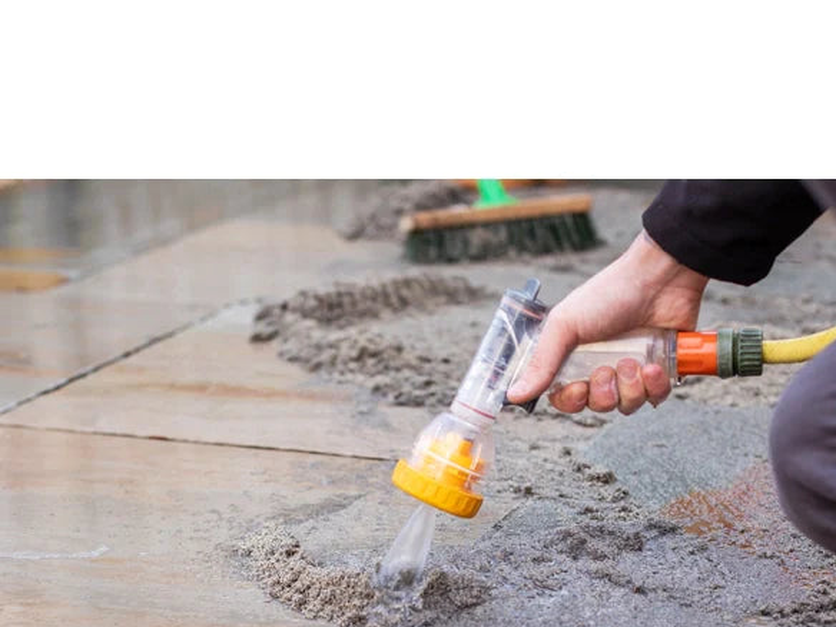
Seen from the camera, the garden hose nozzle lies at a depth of 5.9 feet.
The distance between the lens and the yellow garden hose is 6.2 feet.
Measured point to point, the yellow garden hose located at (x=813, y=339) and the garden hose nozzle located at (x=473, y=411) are 1.1 feet apart.
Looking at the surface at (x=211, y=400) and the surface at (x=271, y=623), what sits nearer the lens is the surface at (x=271, y=623).
